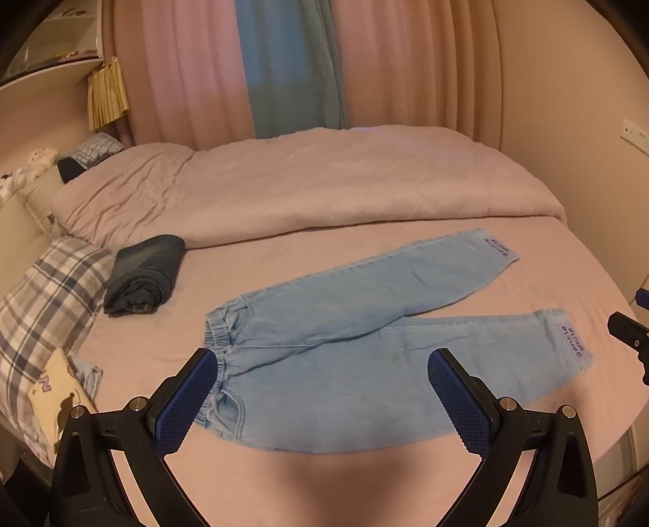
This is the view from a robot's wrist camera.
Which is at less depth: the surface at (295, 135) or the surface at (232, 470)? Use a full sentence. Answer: For the surface at (295, 135) versus the surface at (232, 470), closer to the camera is the surface at (232, 470).
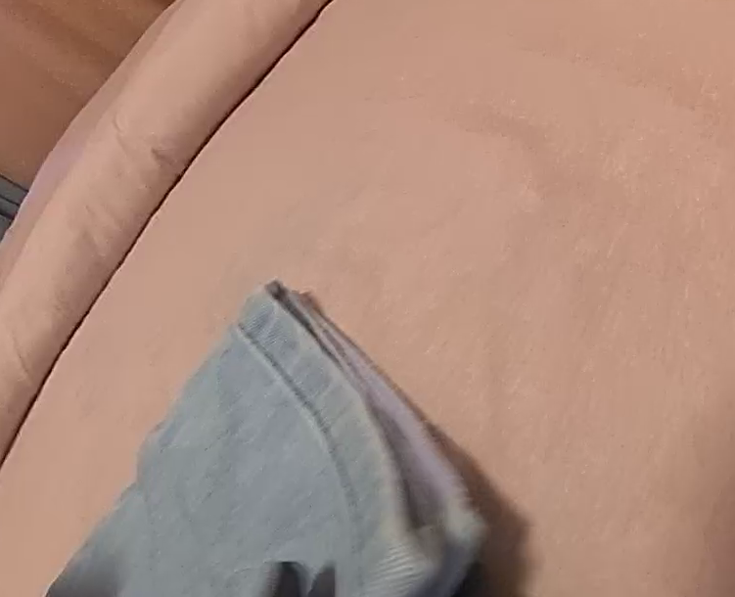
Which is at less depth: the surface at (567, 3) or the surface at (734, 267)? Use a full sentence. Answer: For the surface at (567, 3) versus the surface at (734, 267), closer to the camera is the surface at (734, 267).
